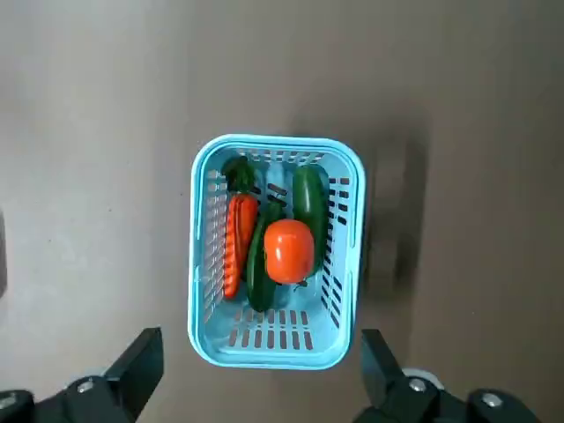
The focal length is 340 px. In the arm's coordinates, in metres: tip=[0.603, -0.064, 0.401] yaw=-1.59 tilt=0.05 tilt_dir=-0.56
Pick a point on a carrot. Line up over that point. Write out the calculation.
Carrot: at (239, 236)
Where the gripper would land: (272, 237)
Offset right in the picture: about -0.050 m
Offset up in the picture: about -0.006 m
Picture right, in the arm's axes = (cos(yaw), sin(yaw)) = (cos(-1.59), sin(-1.59)) = (-0.019, -1.000)
Picture up, in the arm's axes = (-sin(yaw), cos(yaw)) = (1.000, -0.019)
Move = offset right * picture right + offset up * picture up = -0.050 * (-0.019, -1.000) + (-0.006) * (1.000, -0.019) = (-0.005, 0.050) m
Target = tip + move = (0.603, -0.064) + (-0.005, 0.050) = (0.598, -0.014) m
Length of the move = sqrt((-0.005)^2 + 0.050^2) = 0.050 m
Lined up to begin with (within 0.02 m)? 0.050 >= 0.02, so no
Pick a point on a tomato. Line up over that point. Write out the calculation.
Tomato: at (288, 249)
Where the gripper would land: (272, 237)
Offset right in the picture: about 0.021 m
Offset up in the picture: about -0.016 m
Picture right, in the arm's axes = (cos(yaw), sin(yaw)) = (cos(-1.59), sin(-1.59)) = (-0.019, -1.000)
Picture up, in the arm's axes = (-sin(yaw), cos(yaw)) = (1.000, -0.019)
Move = offset right * picture right + offset up * picture up = 0.021 * (-0.019, -1.000) + (-0.016) * (1.000, -0.019) = (-0.016, -0.021) m
Target = tip + move = (0.603, -0.064) + (-0.016, -0.021) = (0.587, -0.085) m
Length of the move = sqrt((-0.016)^2 + (-0.021)^2) = 0.026 m
Lined up to begin with (within 0.02 m)? 0.026 >= 0.02, so no
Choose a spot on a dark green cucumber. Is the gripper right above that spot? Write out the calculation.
Dark green cucumber: at (309, 201)
Where the gripper would land: (272, 237)
Offset right in the picture: about 0.055 m
Offset up in the picture: about 0.045 m
Picture right, in the arm's axes = (cos(yaw), sin(yaw)) = (cos(-1.59), sin(-1.59)) = (-0.019, -1.000)
Picture up, in the arm's axes = (-sin(yaw), cos(yaw)) = (1.000, -0.019)
Move = offset right * picture right + offset up * picture up = 0.055 * (-0.019, -1.000) + 0.045 * (1.000, -0.019) = (0.044, -0.056) m
Target = tip + move = (0.603, -0.064) + (0.044, -0.056) = (0.647, -0.120) m
Length of the move = sqrt(0.044^2 + (-0.056)^2) = 0.071 m
Lined up (within 0.02 m)? 0.071 >= 0.02, so no
